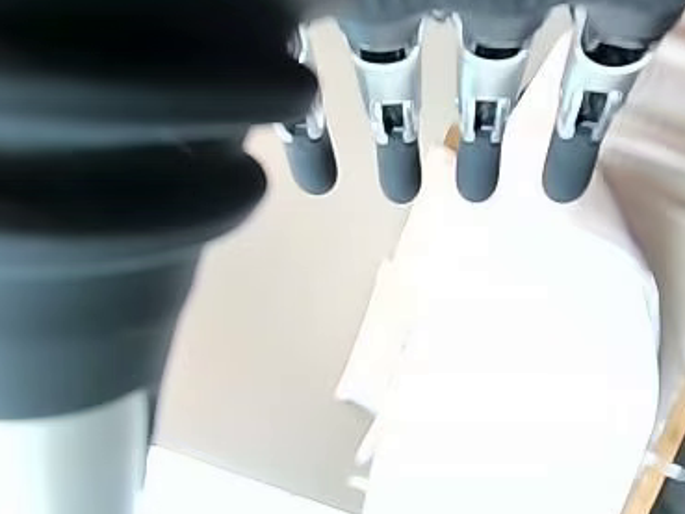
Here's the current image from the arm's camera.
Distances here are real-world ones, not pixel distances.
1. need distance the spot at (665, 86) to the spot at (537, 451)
It's about 456 millimetres.
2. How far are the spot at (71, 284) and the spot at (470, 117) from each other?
They're about 113 millimetres apart.
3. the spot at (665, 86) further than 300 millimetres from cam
Yes
